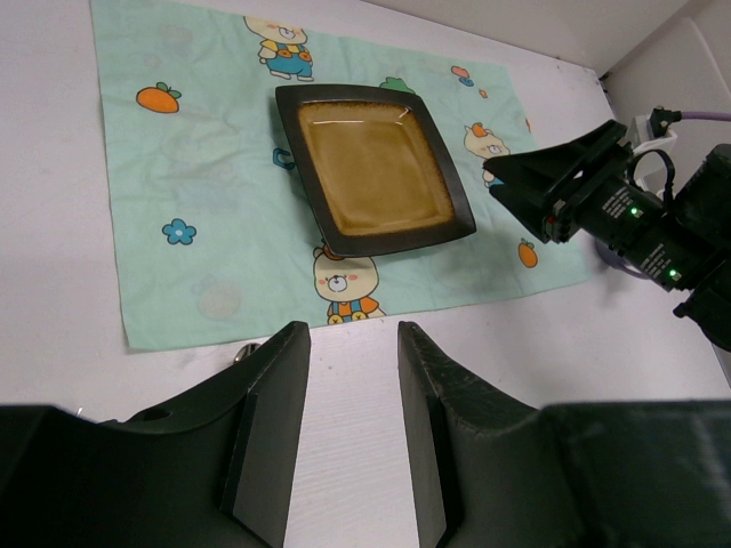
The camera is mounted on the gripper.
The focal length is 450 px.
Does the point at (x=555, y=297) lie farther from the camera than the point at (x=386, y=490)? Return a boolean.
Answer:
true
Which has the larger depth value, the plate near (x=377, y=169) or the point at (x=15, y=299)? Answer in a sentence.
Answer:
Of the plate near (x=377, y=169) and the point at (x=15, y=299), the camera is farther from the plate near (x=377, y=169).
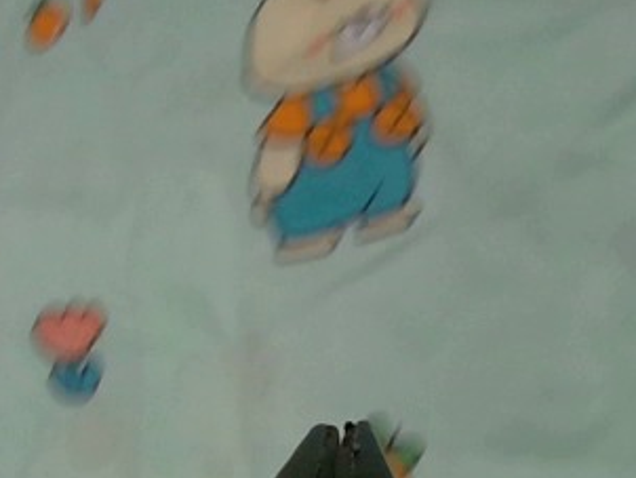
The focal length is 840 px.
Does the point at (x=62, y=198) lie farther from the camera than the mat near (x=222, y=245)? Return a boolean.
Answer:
true
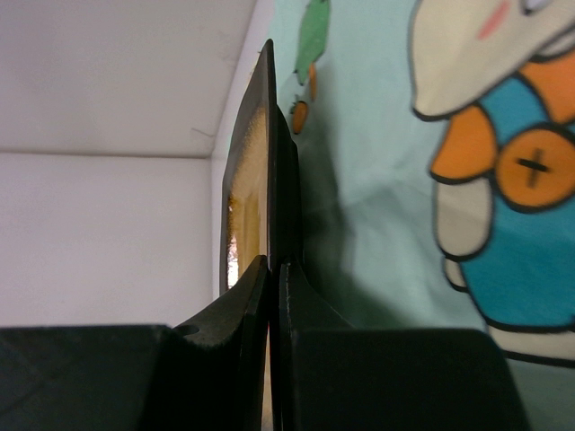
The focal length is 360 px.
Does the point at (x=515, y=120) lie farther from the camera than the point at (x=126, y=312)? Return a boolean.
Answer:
false
